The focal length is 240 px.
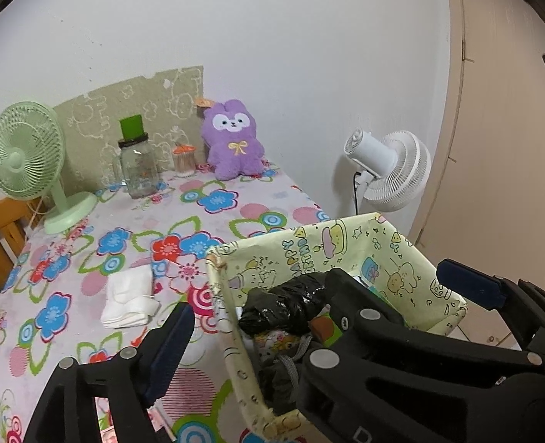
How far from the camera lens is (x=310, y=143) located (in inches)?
29.32

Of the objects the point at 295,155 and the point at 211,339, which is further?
the point at 295,155

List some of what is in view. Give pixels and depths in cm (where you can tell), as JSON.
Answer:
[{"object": "folded white towel", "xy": [128, 295], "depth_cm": 23.6}, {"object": "glass jar", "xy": [138, 167]}, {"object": "green fan", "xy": [30, 159]}, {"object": "fluffy purple plush", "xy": [234, 145], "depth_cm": 52.3}, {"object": "flowered cloth", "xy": [203, 205], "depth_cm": 44.9}]

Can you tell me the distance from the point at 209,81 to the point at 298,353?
24.69 inches

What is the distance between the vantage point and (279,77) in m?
0.589

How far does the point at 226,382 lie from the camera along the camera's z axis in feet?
0.611

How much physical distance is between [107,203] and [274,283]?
0.482 metres

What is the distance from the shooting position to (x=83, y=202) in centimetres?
44.4

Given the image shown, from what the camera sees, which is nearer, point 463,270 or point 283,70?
point 463,270

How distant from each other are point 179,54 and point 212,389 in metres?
0.674

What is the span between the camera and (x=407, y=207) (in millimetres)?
1106

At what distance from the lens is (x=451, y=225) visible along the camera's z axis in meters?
0.918

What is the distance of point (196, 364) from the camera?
0.200 metres

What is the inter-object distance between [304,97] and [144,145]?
1.562 feet

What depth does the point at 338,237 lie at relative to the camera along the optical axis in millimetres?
242

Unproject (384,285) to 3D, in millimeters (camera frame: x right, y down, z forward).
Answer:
(128, 69, 239)

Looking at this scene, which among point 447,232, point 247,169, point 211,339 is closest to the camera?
point 211,339

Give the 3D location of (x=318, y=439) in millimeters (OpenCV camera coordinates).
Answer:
(43, 188, 138)
